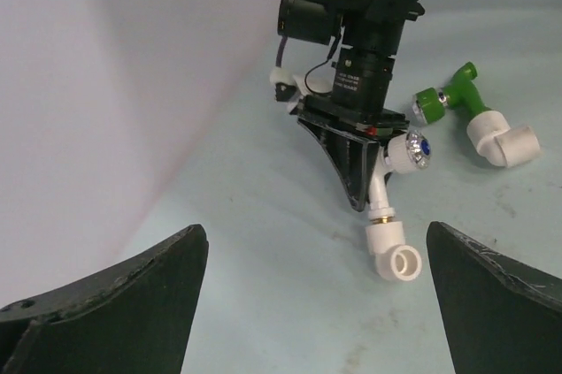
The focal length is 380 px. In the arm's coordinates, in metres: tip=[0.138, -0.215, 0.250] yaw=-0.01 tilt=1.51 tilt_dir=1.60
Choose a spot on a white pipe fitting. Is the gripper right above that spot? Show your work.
White pipe fitting: pixel (406, 158)
Where the gripper would land: (472, 347)
Offset right in the image ≈ -0.005 m
Offset up in the image ≈ 0.153 m
Image right, in the arm's axes = (cos(yaw), sin(yaw)) = (cos(-0.01), sin(-0.01)) = (1.000, -0.010)
Image up, in the arm's axes = (-sin(yaw), cos(yaw)) = (0.010, 1.000)
Move = offset right × image right + offset up × image up = -0.005 × (1.000, -0.010) + 0.153 × (0.010, 1.000) = (-0.003, 0.153) m
Goal = tip + move = (0.138, -0.215) + (-0.003, 0.153) = (0.135, -0.062) m
Distance to move = √((-0.003)² + 0.153²) = 0.153 m
Lined up (within 0.02 m)? 0.153 ≥ 0.02, so no
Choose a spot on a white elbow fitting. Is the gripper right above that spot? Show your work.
White elbow fitting: pixel (508, 145)
Where the gripper would land: (472, 347)
Offset right in the image ≈ 0.080 m
Offset up in the image ≈ 0.160 m
Image right, in the arm's axes = (cos(yaw), sin(yaw)) = (cos(-0.01), sin(-0.01)) = (1.000, -0.010)
Image up, in the arm's axes = (-sin(yaw), cos(yaw)) = (0.010, 1.000)
Move = offset right × image right + offset up × image up = 0.080 × (1.000, -0.010) + 0.160 × (0.010, 1.000) = (0.082, 0.159) m
Goal = tip + move = (0.138, -0.215) + (0.082, 0.159) = (0.220, -0.056) m
Distance to move = √(0.082² + 0.159²) = 0.179 m
Lined up (within 0.02 m)? 0.179 ≥ 0.02, so no
